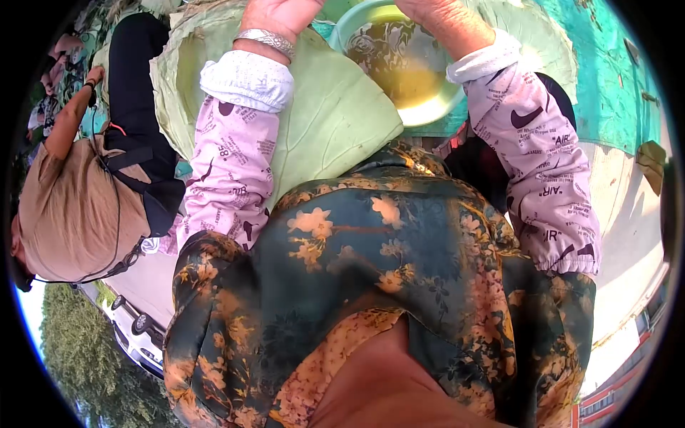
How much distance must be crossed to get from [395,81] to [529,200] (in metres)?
0.50

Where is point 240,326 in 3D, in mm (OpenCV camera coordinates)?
(-83, 91, 143)

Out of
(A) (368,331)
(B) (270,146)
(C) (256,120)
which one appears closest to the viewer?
(A) (368,331)

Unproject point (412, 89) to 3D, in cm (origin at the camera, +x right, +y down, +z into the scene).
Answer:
(18.5, -33.0, 50.0)

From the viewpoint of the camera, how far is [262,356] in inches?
4.57

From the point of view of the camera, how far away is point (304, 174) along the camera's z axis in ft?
0.98

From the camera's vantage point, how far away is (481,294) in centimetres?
13.0

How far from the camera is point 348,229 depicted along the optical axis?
0.616ft

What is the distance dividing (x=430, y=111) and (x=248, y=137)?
449 millimetres

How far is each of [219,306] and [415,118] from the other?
1.761 ft

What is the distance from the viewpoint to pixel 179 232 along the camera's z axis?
0.630 feet

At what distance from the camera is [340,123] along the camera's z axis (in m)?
0.27

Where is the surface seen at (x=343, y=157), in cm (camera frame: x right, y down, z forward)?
(0.0, -7.1, 27.7)

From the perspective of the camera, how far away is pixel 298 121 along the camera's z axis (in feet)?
0.81

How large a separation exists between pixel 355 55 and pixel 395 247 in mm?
527

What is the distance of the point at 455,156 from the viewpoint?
1.015 ft

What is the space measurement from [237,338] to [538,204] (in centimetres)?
28.8

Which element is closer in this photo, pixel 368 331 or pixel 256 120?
pixel 368 331

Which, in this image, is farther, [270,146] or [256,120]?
[270,146]

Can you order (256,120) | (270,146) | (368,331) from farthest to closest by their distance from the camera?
1. (270,146)
2. (256,120)
3. (368,331)

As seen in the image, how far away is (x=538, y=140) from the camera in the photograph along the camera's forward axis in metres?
0.13

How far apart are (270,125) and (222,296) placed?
0.17 metres
